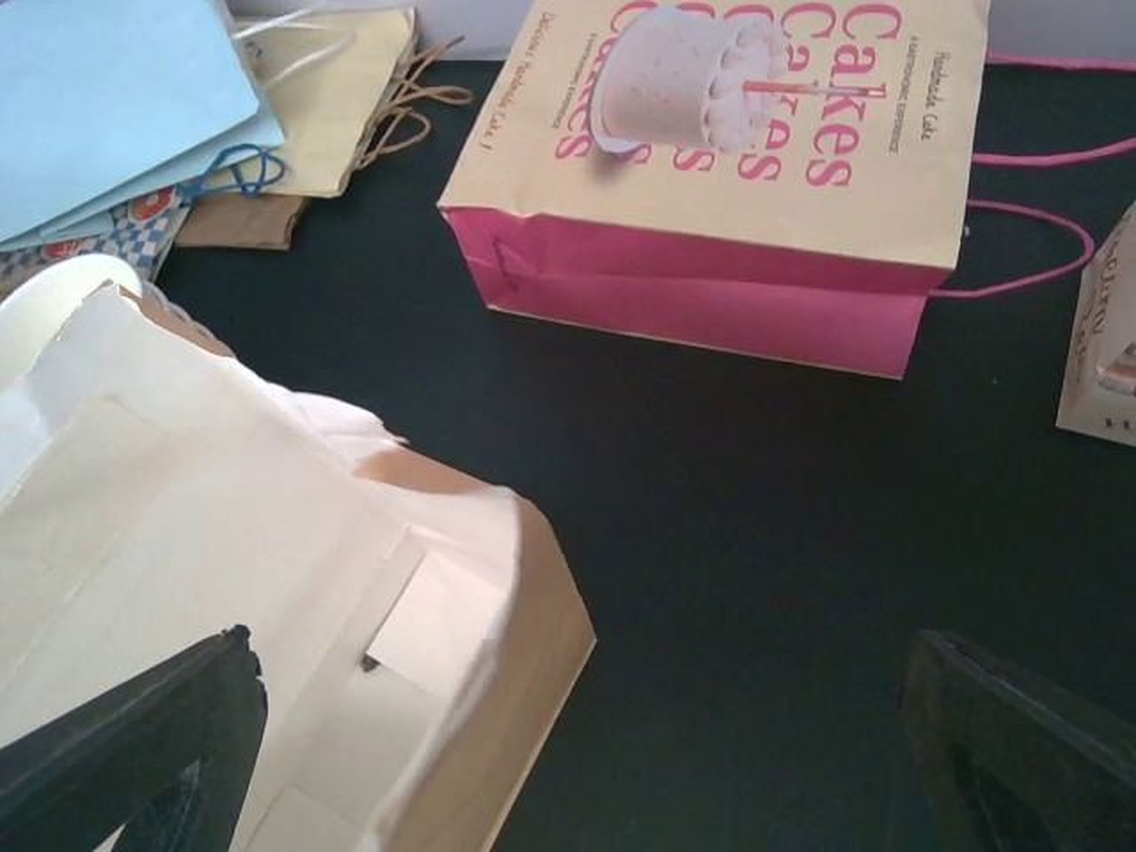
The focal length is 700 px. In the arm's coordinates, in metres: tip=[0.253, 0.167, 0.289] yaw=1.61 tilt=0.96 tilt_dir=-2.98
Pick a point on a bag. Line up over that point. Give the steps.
Bag: at (723, 176)
Where the gripper would land: (677, 763)
Gap right in the image ≈ 0.049 m
Gap up in the image ≈ 0.270 m
Image right, in the arm's axes = (cos(yaw), sin(yaw)) = (cos(1.61), sin(1.61)) = (-0.039, 0.999)
Image up, in the arm's axes = (-sin(yaw), cos(yaw)) = (-0.999, -0.039)
Move = gap right × image right + gap up × image up = 0.049 × (-0.039, 0.999) + 0.270 × (-0.999, -0.039) = (-0.272, 0.038) m
Goal = tip + move = (0.253, 0.167) + (-0.272, 0.038) = (-0.019, 0.205) m
Distance to move = √((-0.272)² + 0.038²) = 0.275 m
Already lined up (within 0.02 m)? 0.275 ≥ 0.02, so no
